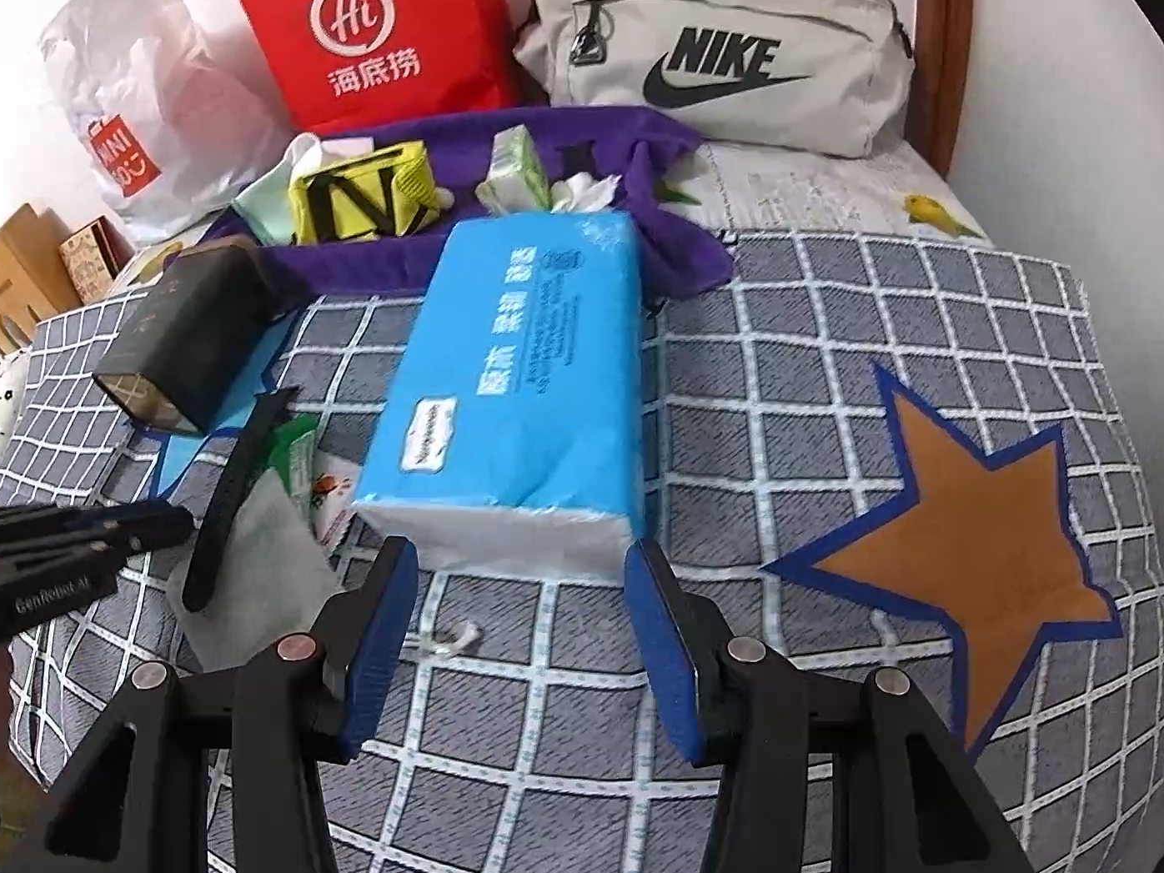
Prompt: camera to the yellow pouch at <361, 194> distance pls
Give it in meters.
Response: Roughly 0.322 meters

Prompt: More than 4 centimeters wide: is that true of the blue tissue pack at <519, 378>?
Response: Yes

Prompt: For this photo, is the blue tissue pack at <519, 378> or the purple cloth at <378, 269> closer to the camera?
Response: The blue tissue pack

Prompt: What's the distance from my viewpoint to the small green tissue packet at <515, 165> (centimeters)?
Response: Roughly 26.3 centimeters

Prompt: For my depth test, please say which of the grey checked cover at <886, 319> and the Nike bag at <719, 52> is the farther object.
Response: The Nike bag

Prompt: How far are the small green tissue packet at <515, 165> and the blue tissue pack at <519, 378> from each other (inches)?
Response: Roughly 6.3 inches

